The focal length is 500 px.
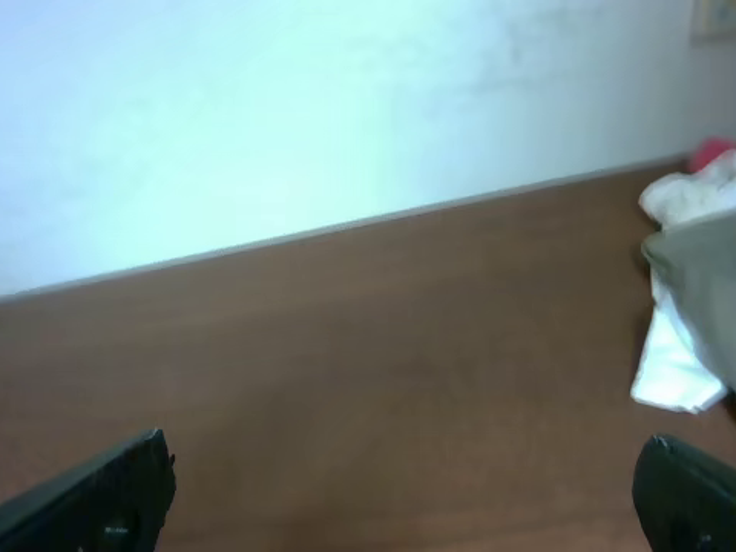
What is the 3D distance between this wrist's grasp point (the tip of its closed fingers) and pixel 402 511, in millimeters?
260

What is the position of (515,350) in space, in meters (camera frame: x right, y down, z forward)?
(0.124, 0.062, 0.409)

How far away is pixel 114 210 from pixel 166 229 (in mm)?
62

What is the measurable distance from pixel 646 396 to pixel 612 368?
0.035 metres

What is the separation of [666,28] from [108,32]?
580 millimetres

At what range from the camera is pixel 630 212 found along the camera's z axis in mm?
522

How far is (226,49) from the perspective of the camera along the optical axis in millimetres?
519

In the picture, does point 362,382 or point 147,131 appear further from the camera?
point 147,131

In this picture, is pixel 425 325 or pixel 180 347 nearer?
pixel 425 325

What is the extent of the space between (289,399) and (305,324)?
0.093 meters

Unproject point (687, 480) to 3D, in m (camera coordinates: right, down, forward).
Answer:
(0.051, 0.033, 0.075)

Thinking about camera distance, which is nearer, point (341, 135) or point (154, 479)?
point (154, 479)

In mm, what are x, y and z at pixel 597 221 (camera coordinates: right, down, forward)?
(250, -59, 523)

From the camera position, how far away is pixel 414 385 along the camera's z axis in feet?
1.333

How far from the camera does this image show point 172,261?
0.673m

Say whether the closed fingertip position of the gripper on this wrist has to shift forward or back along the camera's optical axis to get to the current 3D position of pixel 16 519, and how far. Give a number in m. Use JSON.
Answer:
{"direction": "back", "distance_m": 0.032}

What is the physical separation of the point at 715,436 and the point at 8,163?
73.3cm

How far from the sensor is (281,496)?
357mm

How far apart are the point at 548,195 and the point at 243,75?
14.66 inches

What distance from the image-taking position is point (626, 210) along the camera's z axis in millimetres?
527

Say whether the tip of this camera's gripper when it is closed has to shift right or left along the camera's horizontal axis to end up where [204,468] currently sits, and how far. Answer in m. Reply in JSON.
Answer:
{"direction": "left", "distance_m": 0.132}

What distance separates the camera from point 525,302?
0.451 meters

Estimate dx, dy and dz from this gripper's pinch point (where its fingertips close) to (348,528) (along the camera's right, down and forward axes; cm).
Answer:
(-1.9, 13.0, 23.1)

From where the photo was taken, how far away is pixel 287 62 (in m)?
0.526

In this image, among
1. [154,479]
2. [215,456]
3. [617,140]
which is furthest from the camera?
[617,140]

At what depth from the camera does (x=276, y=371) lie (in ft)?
1.510

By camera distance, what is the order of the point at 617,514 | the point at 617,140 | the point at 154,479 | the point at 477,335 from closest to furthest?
the point at 154,479 → the point at 617,514 → the point at 477,335 → the point at 617,140
